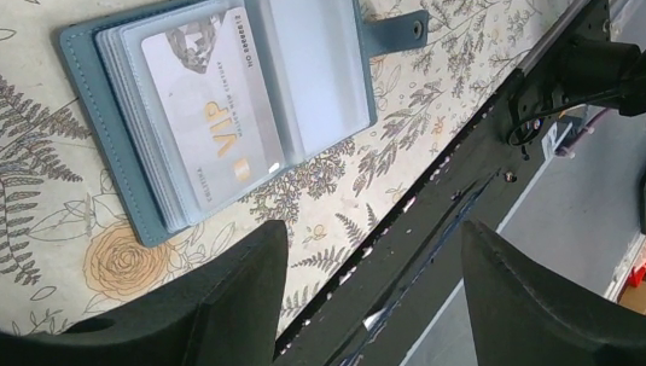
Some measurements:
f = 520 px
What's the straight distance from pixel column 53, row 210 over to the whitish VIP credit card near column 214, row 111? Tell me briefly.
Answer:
It's about 3.0 inches.
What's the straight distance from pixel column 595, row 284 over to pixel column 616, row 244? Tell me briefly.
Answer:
It's about 3.1 inches.
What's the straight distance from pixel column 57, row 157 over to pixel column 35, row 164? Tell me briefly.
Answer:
It's about 0.3 inches.
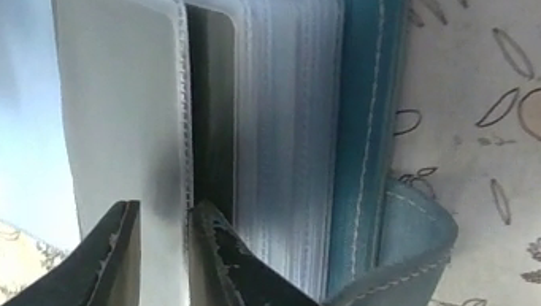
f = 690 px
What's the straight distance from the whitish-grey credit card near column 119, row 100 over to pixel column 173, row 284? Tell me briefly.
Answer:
It's about 1.8 inches.
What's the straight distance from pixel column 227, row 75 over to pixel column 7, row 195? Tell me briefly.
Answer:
It's about 4.8 inches.
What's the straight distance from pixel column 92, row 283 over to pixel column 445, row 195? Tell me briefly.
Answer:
It's about 2.7 inches.
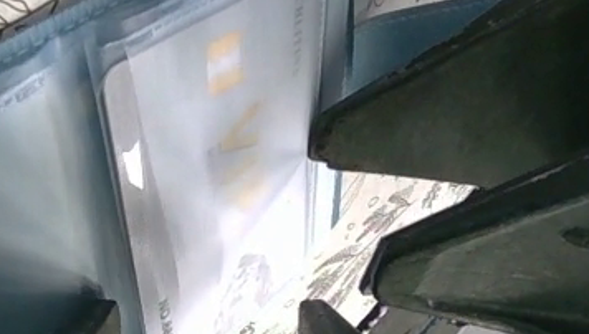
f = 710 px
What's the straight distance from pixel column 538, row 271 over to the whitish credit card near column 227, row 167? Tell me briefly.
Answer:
It's about 2.6 inches.
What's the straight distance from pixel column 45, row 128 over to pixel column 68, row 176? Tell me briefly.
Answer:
It's about 0.5 inches.
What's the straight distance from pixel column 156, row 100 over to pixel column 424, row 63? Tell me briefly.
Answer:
It's about 2.6 inches.
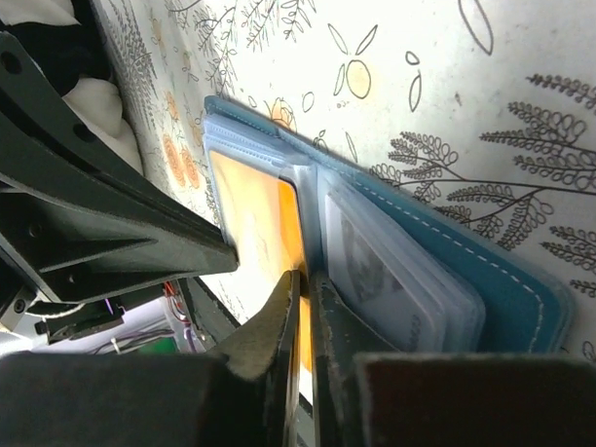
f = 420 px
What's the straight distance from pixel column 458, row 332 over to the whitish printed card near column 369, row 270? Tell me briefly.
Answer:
It's about 1.2 inches.
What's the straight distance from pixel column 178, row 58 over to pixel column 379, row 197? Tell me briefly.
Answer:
It's about 6.1 inches.
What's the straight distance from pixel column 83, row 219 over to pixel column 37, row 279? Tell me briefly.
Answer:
It's about 1.4 inches.
